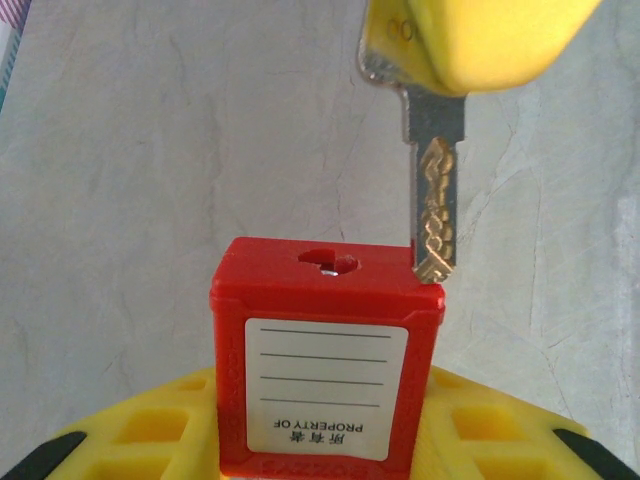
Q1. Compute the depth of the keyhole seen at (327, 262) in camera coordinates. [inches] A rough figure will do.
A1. Around 3 inches.

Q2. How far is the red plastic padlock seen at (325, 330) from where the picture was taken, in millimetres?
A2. Roughly 63 millimetres from the viewpoint.

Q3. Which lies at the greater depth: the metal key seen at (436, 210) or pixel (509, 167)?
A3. I think pixel (509, 167).

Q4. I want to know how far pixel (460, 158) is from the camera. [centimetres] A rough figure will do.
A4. 31 centimetres.

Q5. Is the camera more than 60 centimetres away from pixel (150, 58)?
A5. nope

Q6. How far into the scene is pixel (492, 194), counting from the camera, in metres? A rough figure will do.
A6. It's roughly 0.29 metres from the lens.

